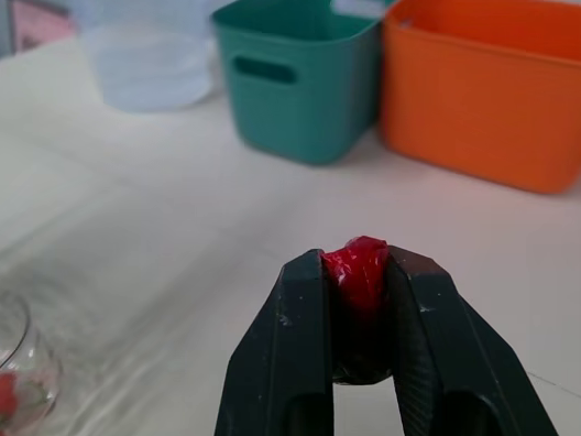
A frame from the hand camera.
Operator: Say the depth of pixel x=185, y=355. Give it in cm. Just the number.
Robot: 31.9
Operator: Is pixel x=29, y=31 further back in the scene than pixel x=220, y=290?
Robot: yes
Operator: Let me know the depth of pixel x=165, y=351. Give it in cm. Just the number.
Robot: 32.2
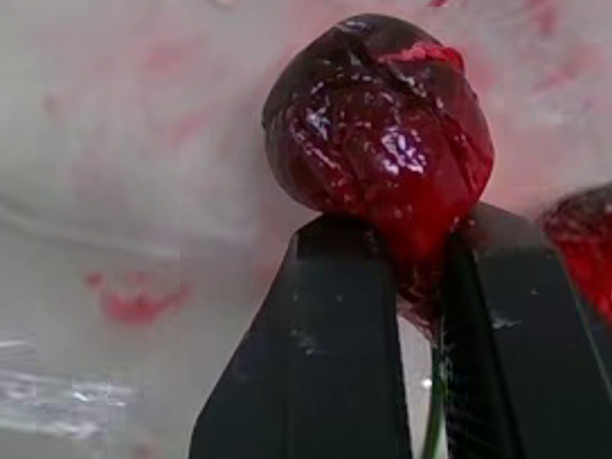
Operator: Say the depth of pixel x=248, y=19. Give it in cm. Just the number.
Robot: 10.6
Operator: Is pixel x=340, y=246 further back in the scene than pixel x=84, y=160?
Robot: no
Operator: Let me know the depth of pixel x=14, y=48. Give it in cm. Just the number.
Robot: 10.3
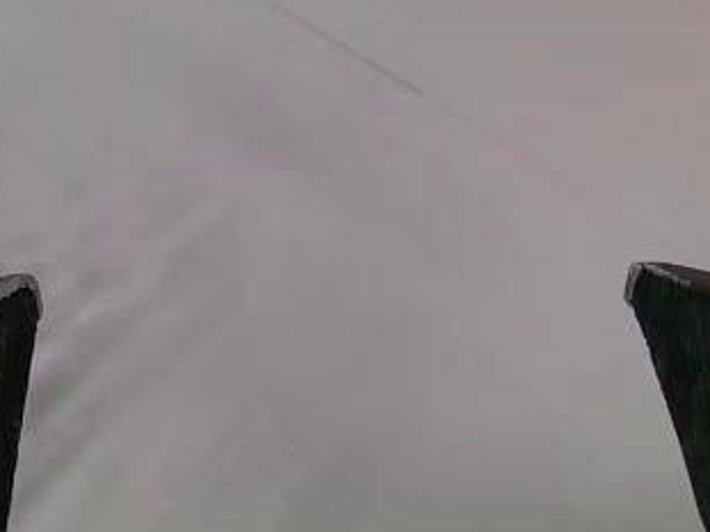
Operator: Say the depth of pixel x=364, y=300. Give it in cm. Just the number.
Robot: 27.1
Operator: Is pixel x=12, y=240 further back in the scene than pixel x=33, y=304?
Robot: yes
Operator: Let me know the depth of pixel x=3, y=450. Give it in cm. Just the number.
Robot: 8.5
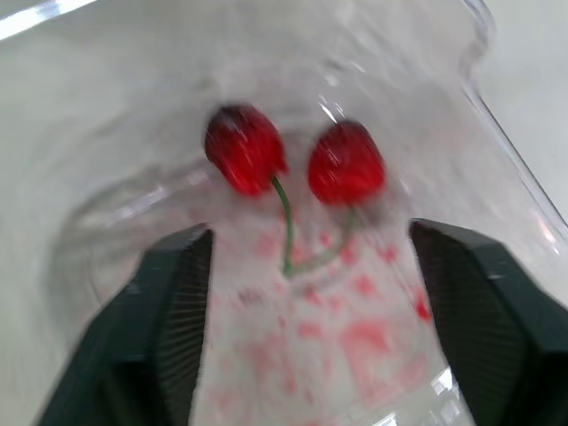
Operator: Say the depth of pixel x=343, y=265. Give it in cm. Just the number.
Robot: 14.2
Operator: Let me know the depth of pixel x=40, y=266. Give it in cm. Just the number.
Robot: 13.9
